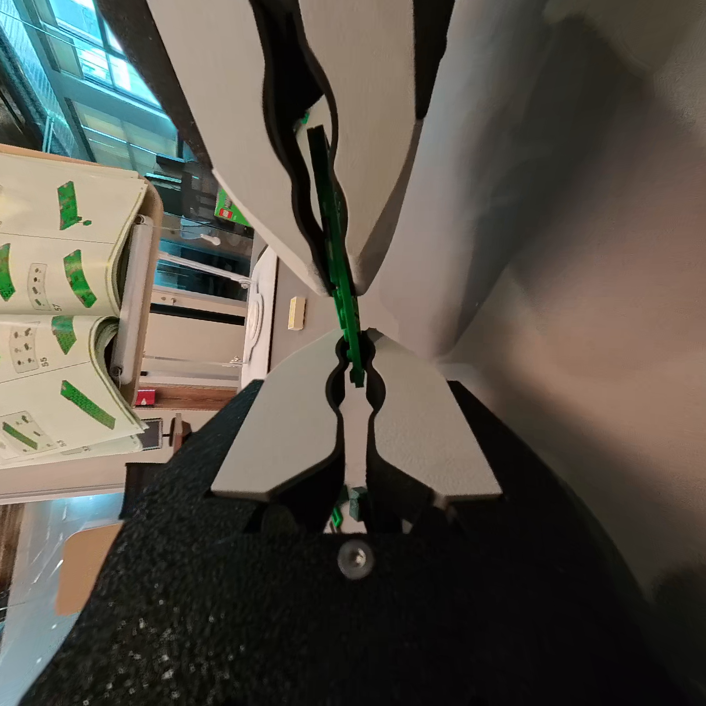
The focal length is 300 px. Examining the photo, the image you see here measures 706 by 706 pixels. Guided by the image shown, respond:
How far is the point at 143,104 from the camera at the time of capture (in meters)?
4.685

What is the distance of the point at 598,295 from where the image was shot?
3.51 inches

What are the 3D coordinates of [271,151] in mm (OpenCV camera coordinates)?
(-24, -59, 86)

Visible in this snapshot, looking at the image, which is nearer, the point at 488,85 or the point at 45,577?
the point at 488,85

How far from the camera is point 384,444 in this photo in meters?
0.074

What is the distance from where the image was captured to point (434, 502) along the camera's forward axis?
0.208 ft

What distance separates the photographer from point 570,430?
0.301ft

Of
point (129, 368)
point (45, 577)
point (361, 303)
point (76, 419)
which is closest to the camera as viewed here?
point (361, 303)

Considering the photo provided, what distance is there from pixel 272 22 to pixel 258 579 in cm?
12.6

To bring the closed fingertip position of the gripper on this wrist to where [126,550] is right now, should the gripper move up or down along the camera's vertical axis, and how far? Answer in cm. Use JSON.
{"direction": "down", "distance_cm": 4.5}

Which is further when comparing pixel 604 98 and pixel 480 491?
pixel 604 98

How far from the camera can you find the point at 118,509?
3.095 metres

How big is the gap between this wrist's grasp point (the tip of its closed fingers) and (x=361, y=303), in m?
0.070

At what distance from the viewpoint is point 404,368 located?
10.1 cm

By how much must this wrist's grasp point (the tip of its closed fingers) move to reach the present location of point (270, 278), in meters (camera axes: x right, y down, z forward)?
(-0.120, -0.098, 0.282)

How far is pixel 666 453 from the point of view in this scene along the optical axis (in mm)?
73

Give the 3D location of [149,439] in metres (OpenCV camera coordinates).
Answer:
(-1.685, 0.717, 2.453)

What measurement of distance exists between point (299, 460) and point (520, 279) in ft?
0.330

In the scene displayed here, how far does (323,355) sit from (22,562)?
4.501m

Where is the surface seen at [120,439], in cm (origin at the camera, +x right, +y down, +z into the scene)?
(-27.8, 10.4, 35.5)

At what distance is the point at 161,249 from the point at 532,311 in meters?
4.482

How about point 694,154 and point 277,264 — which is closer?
point 694,154

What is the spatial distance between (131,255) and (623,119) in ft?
1.475

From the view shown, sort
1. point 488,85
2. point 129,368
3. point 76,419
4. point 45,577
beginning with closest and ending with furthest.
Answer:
point 488,85 → point 76,419 → point 129,368 → point 45,577

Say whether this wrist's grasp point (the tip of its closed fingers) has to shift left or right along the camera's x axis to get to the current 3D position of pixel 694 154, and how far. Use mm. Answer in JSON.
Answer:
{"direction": "right", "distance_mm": 86}

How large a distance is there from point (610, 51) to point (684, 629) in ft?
0.525

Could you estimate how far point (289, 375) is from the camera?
0.321 feet
